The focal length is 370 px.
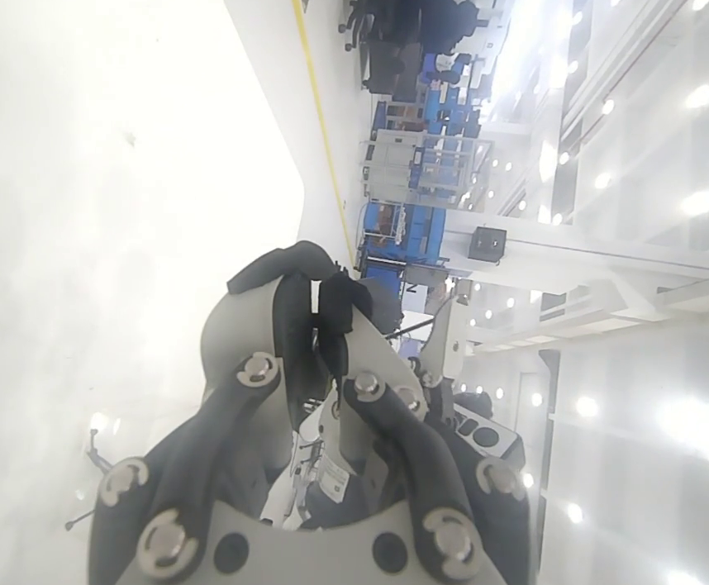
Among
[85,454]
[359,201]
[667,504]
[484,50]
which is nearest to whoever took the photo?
[85,454]

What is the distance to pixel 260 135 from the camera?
1.577 ft

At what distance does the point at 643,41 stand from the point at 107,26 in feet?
32.776

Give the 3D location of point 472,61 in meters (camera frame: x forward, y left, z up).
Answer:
(4.367, -1.311, 2.652)

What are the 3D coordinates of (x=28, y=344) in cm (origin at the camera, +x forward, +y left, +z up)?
(20.2, 19.6, -3.1)

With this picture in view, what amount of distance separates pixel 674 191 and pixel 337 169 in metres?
6.670

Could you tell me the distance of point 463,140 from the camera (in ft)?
20.137

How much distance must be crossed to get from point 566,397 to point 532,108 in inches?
245.37

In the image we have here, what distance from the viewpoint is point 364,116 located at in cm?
491.9

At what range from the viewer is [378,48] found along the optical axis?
12.272 ft

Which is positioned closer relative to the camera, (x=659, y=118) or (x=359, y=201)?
(x=359, y=201)

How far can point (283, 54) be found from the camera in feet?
6.690

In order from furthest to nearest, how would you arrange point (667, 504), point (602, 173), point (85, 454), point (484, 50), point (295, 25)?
point (602, 173) > point (667, 504) > point (484, 50) > point (295, 25) > point (85, 454)

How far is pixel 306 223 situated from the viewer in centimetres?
315.5

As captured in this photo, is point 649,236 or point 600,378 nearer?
point 649,236

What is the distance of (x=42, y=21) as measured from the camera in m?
0.180

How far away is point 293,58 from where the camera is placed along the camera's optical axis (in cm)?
220.9

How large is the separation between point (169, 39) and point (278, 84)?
204.8 cm

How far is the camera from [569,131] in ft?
25.755

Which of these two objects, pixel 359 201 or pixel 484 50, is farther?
pixel 359 201

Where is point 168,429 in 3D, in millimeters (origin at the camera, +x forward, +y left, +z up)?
(370, 197, -144)

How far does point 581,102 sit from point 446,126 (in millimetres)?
3274

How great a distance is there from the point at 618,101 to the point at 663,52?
0.949m
